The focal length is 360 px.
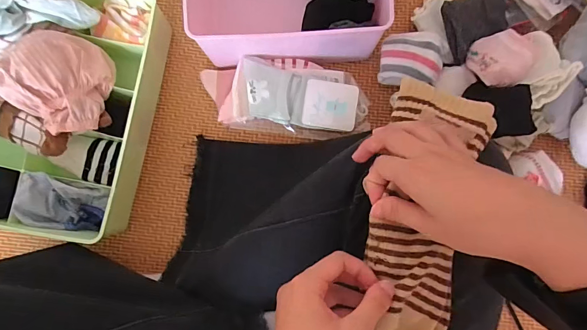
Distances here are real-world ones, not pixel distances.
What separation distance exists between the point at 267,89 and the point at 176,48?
0.531 ft

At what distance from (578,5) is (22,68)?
67.8cm

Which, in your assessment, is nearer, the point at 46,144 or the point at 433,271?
the point at 433,271

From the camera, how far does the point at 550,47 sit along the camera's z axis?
44.2 centimetres

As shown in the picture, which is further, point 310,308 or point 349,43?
point 349,43

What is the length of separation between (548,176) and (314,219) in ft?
1.00

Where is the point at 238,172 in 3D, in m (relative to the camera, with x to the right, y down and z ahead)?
(-0.075, 0.010, 0.490)

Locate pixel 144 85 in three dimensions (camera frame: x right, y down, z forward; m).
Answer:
(-0.185, -0.099, 0.454)

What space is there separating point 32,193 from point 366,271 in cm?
40.1

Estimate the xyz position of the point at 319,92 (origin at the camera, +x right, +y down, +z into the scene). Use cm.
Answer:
(3.3, -9.3, 47.0)

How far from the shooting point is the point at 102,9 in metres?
0.48

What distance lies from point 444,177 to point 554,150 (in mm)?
367

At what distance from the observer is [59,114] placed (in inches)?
16.16

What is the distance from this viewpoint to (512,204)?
0.689 feet

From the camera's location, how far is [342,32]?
0.44m

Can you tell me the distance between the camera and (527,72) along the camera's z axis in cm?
42.9

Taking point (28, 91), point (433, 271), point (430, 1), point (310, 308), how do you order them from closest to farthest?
1. point (310, 308)
2. point (433, 271)
3. point (28, 91)
4. point (430, 1)

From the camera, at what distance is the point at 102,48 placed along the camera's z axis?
45.6cm

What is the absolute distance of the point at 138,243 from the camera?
0.49 m

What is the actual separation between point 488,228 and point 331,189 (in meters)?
0.16

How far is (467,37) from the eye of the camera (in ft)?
1.54

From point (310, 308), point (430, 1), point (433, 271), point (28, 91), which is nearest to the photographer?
point (310, 308)

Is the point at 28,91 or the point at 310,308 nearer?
the point at 310,308
